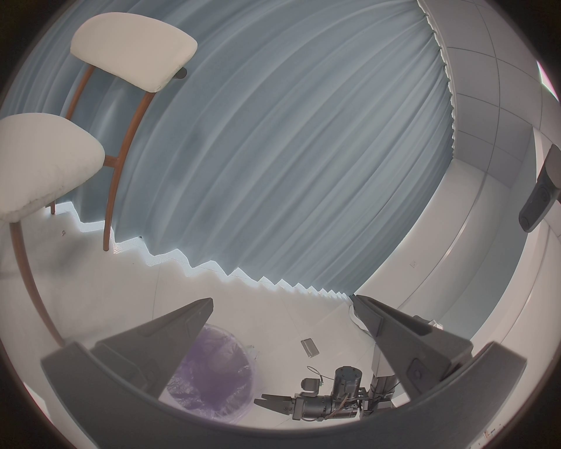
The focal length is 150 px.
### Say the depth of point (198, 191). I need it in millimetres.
Looks like 558 millimetres.

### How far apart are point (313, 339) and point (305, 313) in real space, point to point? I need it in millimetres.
220 millimetres or so.

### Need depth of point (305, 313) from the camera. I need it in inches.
It's roughly 40.7 inches from the lens.

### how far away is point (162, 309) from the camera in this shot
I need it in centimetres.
Point (162, 309) sits about 43.2 centimetres away.

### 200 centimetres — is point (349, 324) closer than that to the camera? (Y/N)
Y

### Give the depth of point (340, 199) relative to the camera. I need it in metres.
That's 0.938 metres.

